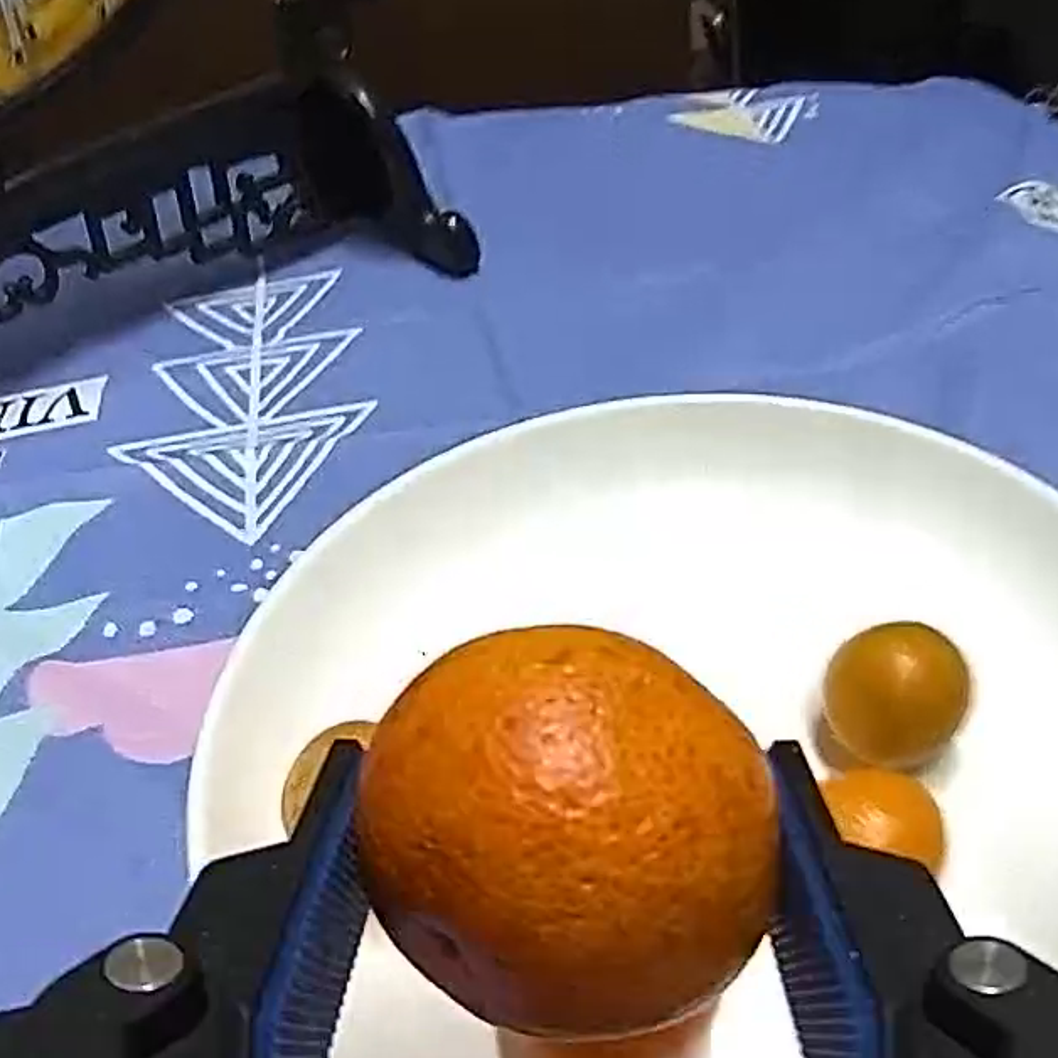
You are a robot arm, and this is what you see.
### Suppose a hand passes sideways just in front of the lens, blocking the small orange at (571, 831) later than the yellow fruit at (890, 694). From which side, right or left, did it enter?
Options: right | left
right

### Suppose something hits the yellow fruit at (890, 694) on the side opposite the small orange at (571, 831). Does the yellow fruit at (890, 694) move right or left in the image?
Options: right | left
left

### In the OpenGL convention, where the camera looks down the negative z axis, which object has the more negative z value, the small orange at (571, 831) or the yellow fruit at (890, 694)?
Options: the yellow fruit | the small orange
the yellow fruit

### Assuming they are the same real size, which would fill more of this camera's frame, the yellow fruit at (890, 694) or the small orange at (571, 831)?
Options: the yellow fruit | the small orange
the small orange

